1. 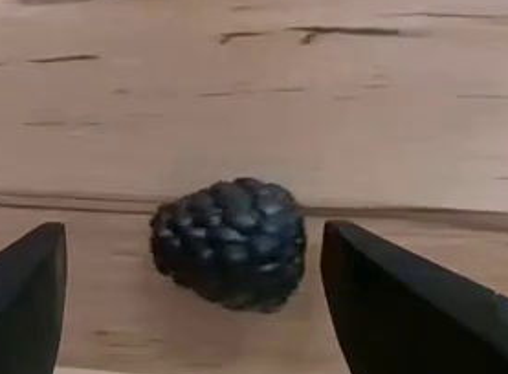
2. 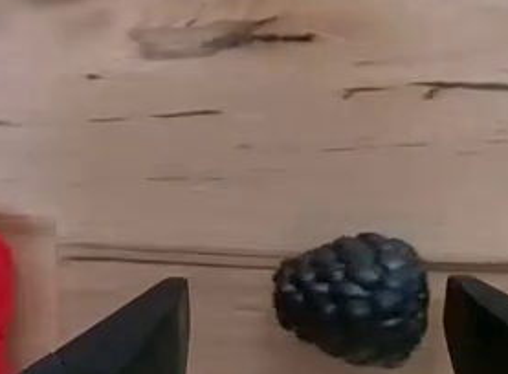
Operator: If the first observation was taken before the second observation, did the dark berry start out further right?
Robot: no
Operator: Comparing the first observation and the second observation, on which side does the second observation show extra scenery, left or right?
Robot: left
